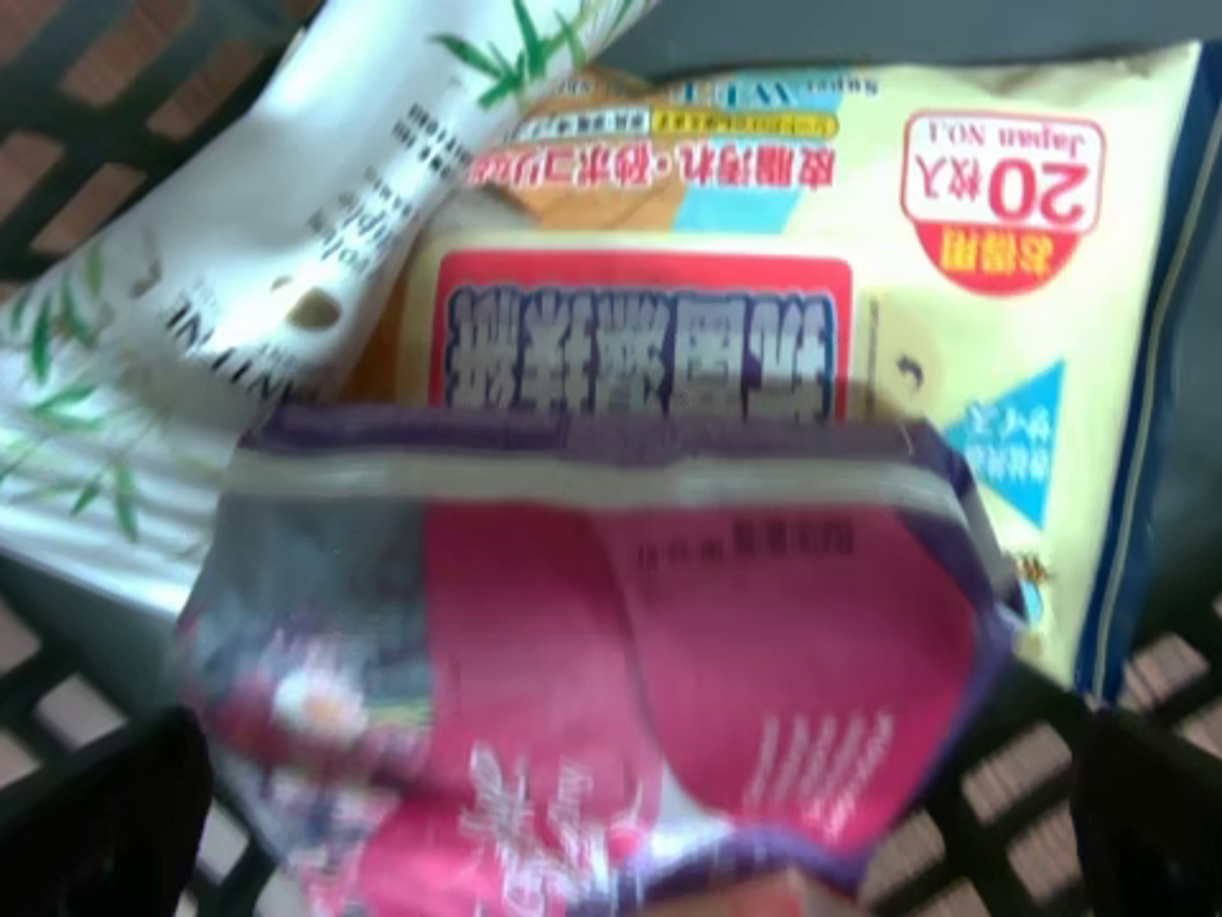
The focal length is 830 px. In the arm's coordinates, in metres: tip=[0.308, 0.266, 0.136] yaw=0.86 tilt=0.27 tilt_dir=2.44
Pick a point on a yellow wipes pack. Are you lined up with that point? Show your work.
Yellow wipes pack: pixel (854, 243)
Going straight down, the gripper lands at: (619, 728)
Gap right in the image: about 0.042 m
Gap up in the image: about 0.061 m
Image right, in the arm's axes = (cos(yaw), sin(yaw)) = (cos(0.86), sin(0.86)) = (0.652, 0.758)
Image up, in the arm's axes = (-sin(yaw), cos(yaw)) = (-0.758, 0.652)
Move = gap right * image right + gap up * image up = 0.042 * (0.652, 0.758) + 0.061 * (-0.758, 0.652) = (-0.019, 0.072) m
New position = tip + move = (0.308, 0.266) + (-0.019, 0.072) = (0.289, 0.338) m
Length of the move = sqrt((-0.019)^2 + 0.072^2) = 0.074 m
Lined up (within 0.02 m)? 0.074 >= 0.02, so no
